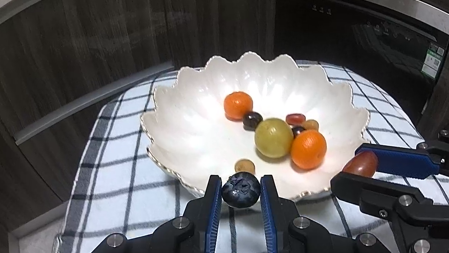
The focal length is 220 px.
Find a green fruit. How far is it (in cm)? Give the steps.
Pixel: (273, 133)
Opposite edges: (269, 157), (277, 118)
Apparent span = √((277 − 269)² + (157 − 118)²) = 40 px
Actual span ≈ 4.7 cm
Distance = focal length × actual span / apparent span = 220 × 4.7 / 40 = 25.9 cm
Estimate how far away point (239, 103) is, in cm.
31.5
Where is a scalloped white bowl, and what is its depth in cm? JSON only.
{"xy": [196, 143], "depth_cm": 29.4}
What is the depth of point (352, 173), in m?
0.115
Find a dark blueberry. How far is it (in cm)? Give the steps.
Pixel: (242, 189)
Opposite edges: (228, 204), (255, 177)
Apparent span = √((255 − 228)² + (204 − 177)²) = 38 px
Actual span ≈ 2.1 cm
Distance = focal length × actual span / apparent span = 220 × 2.1 / 38 = 12.2 cm
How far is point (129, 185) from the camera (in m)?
0.244
